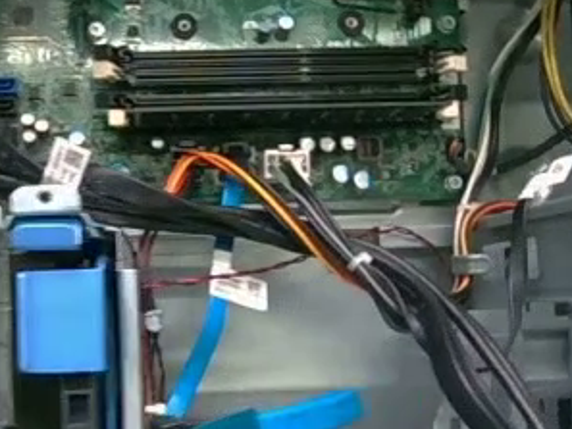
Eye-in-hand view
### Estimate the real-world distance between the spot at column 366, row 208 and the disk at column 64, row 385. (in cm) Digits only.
19.6

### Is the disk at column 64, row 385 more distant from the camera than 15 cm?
Yep

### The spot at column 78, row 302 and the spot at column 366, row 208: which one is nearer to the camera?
spot at column 78, row 302

